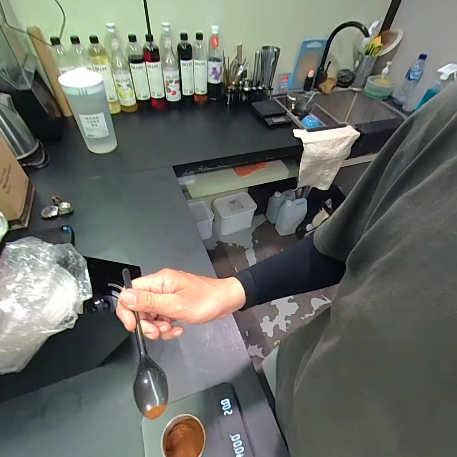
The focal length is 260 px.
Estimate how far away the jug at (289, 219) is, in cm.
184.5
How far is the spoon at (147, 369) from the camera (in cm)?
27.9
